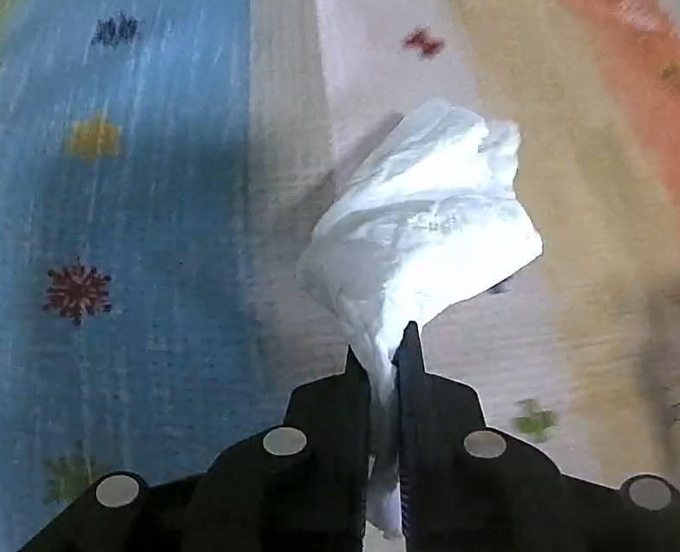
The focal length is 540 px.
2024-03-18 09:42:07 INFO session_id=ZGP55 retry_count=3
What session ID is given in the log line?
The session ID is ZGP55.

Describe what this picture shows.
A black two-fingered gripper holds a crumpled white tissue-like item above a colourful striped cloth with small printed shapes.

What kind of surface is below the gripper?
It is a fabric with wide stripes in blue, white, tan and orange, dotted with small coloured motifs.

Tell me the distance from the viewpoint to the crumpled white tissue at pixel <427, 211>. Report lengths in millimetres. Roughly is fine.
147 millimeters

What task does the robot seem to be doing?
Picking up a crumpled tissue

